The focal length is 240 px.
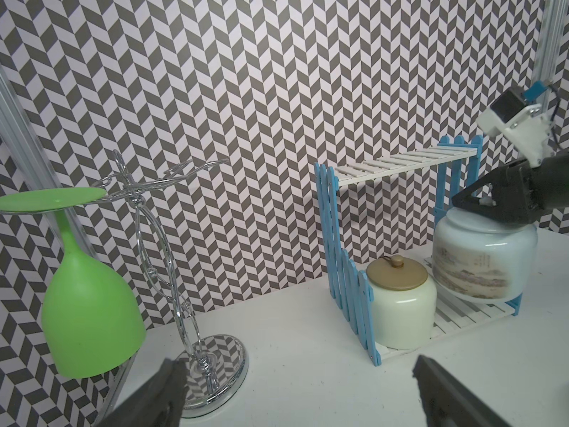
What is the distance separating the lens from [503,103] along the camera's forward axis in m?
0.292

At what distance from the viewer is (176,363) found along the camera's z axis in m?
0.081

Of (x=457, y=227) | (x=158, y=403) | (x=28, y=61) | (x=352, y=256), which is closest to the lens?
(x=158, y=403)

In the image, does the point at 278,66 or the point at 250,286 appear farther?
the point at 250,286

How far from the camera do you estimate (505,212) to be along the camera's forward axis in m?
0.298

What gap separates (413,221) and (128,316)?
0.696m

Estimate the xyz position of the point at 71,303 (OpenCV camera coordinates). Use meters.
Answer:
(-0.214, 0.085, 0.238)

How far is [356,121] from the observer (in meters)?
0.580

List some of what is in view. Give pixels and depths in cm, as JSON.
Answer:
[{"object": "pale blue canister", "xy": [488, 251], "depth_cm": 31.2}]

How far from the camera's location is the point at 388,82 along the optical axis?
57.3 cm

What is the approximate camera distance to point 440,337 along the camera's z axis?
40.0 centimetres

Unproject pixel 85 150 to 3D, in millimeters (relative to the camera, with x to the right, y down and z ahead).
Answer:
(-387, -113, 481)

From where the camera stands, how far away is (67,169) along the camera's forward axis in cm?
48.3

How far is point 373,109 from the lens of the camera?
581 millimetres

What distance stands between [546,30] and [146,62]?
95.4 cm

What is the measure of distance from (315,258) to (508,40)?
0.705 m

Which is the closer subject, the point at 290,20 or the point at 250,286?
the point at 290,20

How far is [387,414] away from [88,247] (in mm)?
619
